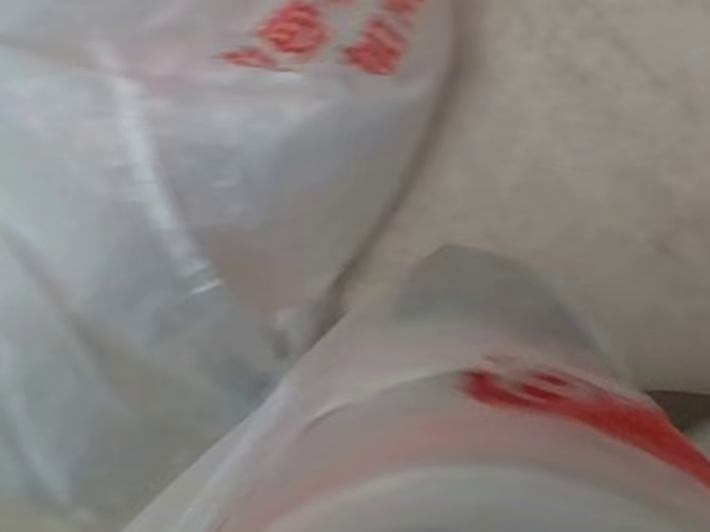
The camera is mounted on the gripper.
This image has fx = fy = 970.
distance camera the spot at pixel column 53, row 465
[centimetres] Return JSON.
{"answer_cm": 38.0}
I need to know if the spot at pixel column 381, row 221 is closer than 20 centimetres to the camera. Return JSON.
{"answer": false}
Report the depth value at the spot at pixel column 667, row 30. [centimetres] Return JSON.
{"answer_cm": 36.9}
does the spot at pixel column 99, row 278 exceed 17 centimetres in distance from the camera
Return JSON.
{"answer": true}
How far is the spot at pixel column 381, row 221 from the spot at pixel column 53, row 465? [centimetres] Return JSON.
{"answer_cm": 17.1}
